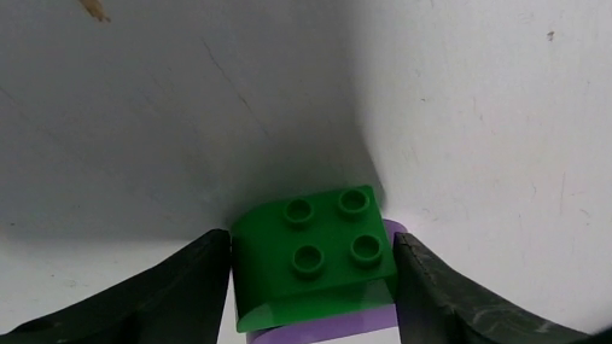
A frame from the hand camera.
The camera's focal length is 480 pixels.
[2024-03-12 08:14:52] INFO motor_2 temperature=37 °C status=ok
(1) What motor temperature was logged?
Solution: 37 °C
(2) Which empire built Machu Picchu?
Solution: The Inca Empire
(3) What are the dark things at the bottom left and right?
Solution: Gripper fingers
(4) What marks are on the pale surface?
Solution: Thin scratches and small brown specks
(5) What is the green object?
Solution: It is a toy building block with round studs on top.
